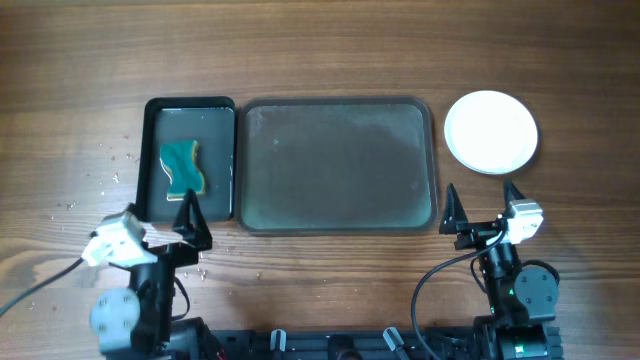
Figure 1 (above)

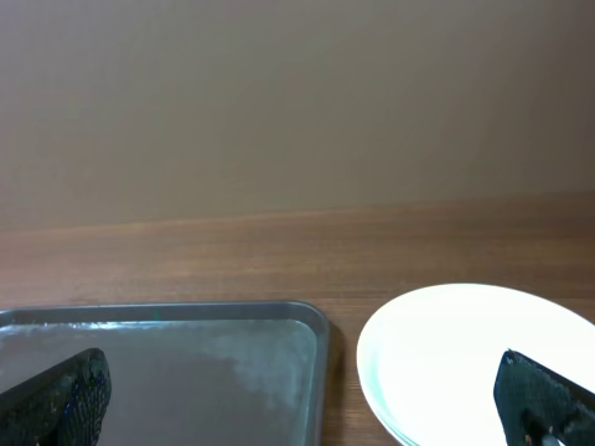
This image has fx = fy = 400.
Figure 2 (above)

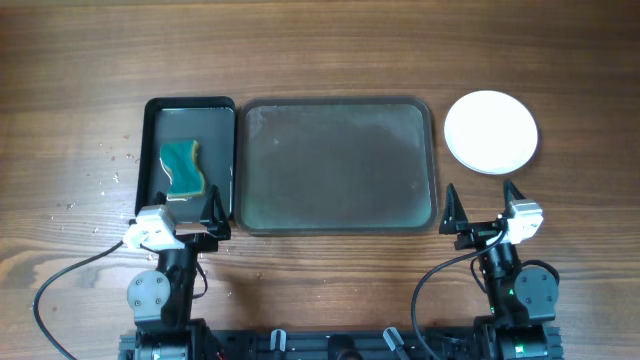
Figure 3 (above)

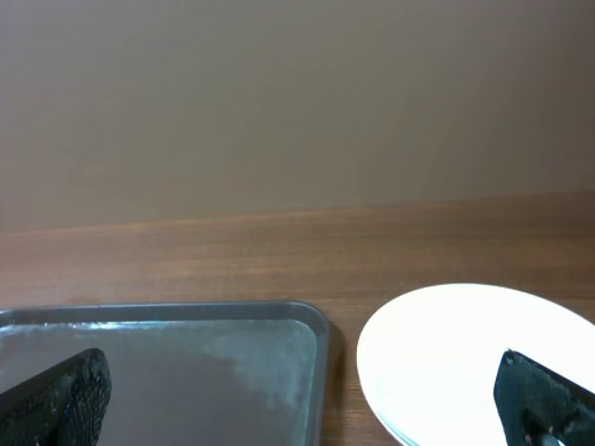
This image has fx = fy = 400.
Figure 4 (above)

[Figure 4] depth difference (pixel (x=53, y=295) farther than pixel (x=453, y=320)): 16.4 cm
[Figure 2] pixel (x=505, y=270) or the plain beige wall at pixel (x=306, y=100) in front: pixel (x=505, y=270)
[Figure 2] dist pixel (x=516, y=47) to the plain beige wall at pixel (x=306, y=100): 27.7 cm
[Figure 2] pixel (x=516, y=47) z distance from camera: 50.0 cm
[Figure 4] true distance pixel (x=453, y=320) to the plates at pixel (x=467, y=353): 3.4 cm
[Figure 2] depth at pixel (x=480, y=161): 56.9 cm
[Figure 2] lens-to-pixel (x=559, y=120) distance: 53.0 cm
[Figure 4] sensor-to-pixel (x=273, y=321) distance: 39.5 cm
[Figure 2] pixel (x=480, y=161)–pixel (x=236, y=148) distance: 35.9 cm
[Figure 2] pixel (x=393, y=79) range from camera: 53.9 cm
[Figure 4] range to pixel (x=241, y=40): 54.6 cm
